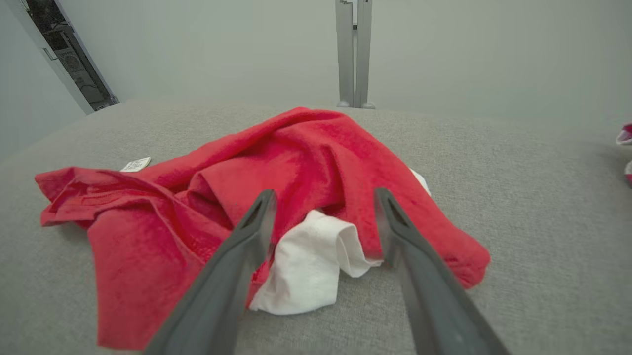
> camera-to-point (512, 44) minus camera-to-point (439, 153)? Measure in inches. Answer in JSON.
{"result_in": 8.5}
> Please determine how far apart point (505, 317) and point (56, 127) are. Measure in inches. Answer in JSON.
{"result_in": 43.0}
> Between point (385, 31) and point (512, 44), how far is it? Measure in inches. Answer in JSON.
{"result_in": 9.9}
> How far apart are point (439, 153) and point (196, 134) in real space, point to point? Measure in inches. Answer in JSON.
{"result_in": 11.8}
